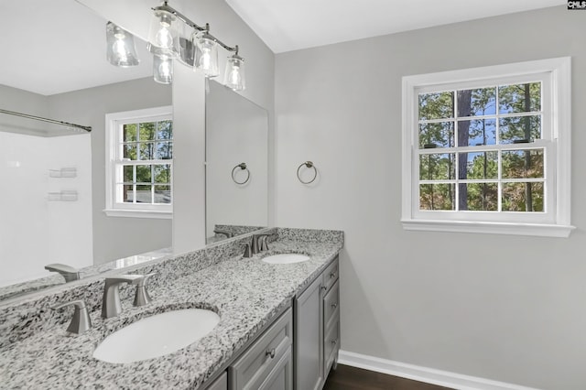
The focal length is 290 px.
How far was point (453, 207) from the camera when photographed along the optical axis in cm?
214

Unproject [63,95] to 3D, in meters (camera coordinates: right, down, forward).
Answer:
(-0.80, -0.35, 1.02)

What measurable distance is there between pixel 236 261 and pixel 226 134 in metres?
0.84

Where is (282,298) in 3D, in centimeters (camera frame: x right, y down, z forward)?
(-4, 44, 123)

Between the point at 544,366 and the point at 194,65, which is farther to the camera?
the point at 544,366

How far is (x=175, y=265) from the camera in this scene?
1.47 m

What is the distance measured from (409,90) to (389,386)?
2105 millimetres

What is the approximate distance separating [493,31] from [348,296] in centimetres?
211

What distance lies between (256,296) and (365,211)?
126cm

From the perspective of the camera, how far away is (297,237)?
2455mm

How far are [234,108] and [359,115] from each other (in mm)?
934

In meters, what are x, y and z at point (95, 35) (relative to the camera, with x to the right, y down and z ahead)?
(-0.75, -0.61, 1.12)

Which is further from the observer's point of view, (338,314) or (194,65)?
(338,314)

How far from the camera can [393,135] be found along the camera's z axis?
2.16m

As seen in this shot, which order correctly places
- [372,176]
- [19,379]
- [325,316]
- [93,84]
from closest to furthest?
1. [19,379]
2. [93,84]
3. [325,316]
4. [372,176]

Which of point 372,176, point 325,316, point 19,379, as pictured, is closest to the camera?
point 19,379

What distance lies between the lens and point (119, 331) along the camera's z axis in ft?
3.17

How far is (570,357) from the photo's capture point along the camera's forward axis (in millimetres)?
1847

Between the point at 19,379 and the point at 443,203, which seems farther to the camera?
the point at 443,203

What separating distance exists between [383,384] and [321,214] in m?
1.28

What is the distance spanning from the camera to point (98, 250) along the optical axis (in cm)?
115

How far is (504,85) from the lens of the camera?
6.54 ft

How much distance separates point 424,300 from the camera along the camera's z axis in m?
2.12
